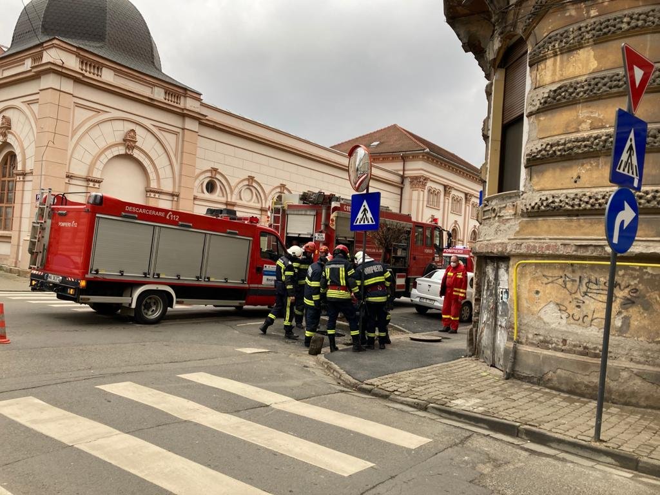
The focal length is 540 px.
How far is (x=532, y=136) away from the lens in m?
7.86

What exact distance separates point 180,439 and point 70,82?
19.8m

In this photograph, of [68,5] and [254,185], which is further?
[254,185]

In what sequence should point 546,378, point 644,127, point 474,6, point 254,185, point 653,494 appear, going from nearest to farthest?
point 653,494
point 644,127
point 546,378
point 474,6
point 254,185

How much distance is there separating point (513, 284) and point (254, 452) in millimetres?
4725

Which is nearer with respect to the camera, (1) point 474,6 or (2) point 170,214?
(1) point 474,6

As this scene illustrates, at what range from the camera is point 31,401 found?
5535mm

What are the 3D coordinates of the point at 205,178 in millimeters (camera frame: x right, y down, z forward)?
(-6033, -3338, 26406)

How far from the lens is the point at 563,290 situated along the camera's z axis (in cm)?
716

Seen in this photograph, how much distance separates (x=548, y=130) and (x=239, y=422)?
18.6 ft

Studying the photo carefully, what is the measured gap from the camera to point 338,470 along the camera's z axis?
14.0 ft

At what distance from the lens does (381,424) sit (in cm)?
562

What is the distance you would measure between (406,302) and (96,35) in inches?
690

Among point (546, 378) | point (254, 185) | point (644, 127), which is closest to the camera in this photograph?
point (644, 127)

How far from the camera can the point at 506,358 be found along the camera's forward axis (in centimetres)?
770

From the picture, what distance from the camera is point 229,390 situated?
6547 millimetres

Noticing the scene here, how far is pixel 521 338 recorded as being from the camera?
7602 millimetres

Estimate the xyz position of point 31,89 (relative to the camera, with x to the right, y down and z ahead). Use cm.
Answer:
(-1161, -615, 2111)

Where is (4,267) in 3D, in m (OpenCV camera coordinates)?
(-12.77, 0.77, 21.33)

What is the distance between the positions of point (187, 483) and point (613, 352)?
5.30 metres

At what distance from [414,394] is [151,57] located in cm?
2375

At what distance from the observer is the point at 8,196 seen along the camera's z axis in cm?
2231

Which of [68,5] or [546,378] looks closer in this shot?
[546,378]
